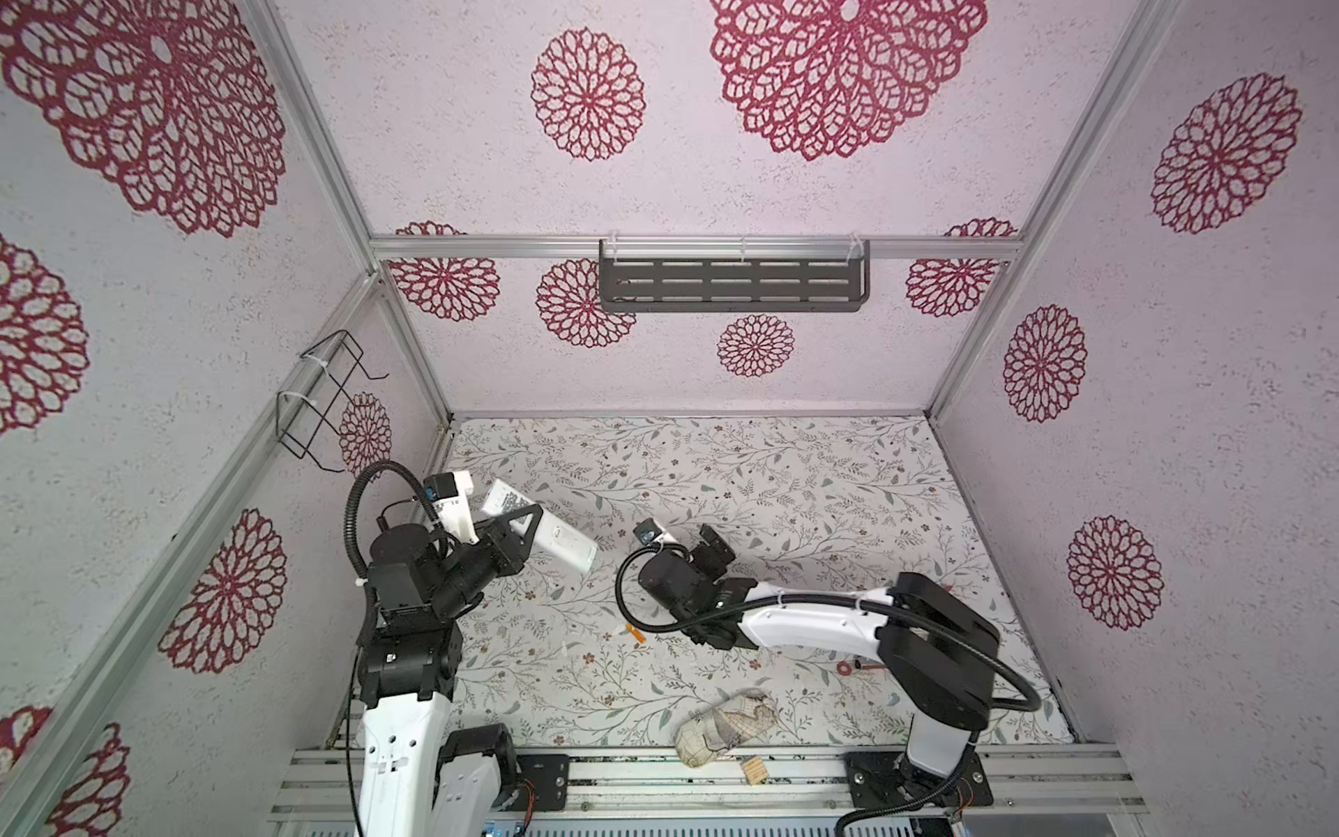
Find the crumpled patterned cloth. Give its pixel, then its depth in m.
(729, 722), 0.776 m
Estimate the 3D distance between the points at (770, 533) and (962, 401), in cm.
58.0
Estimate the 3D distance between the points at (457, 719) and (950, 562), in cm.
91.0
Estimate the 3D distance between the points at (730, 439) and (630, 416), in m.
0.25
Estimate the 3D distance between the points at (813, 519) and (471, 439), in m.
0.78
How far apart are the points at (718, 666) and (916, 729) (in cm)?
33.8
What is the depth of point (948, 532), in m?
1.03
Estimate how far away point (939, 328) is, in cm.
110.8
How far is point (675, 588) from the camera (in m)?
0.66
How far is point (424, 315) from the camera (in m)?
1.06
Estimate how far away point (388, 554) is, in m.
0.51
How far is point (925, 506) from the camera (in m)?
1.07
